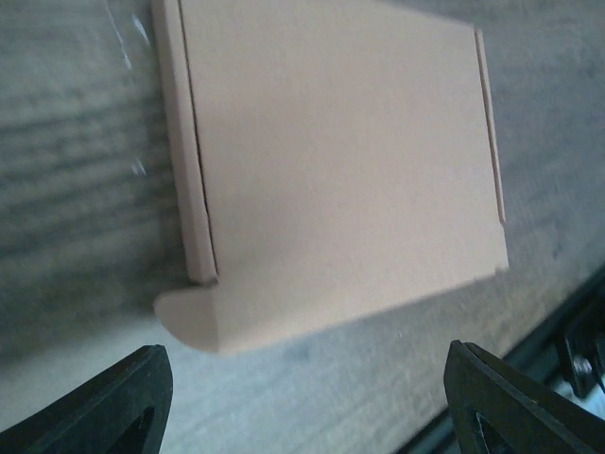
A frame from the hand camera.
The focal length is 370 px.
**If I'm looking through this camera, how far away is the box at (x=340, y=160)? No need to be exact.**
0.18 m

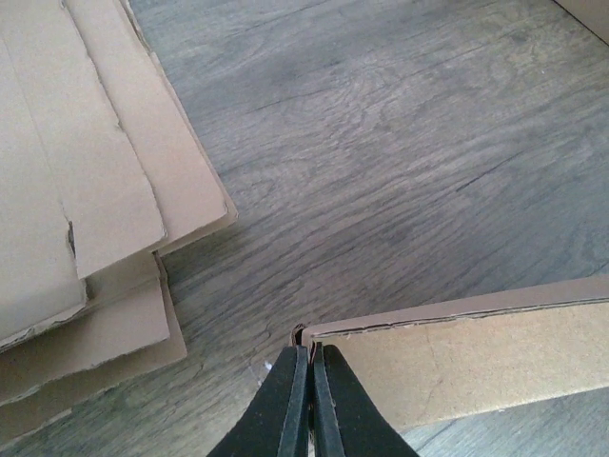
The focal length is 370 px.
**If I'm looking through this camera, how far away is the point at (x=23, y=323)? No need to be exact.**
0.22 m

